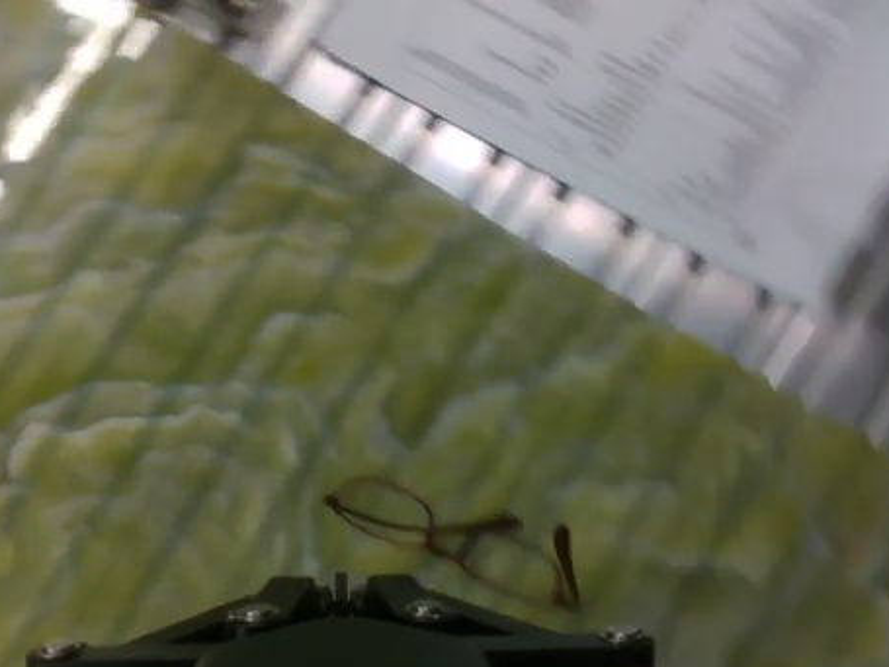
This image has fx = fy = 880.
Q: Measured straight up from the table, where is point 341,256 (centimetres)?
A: 0.0cm
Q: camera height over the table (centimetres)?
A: 45.8cm
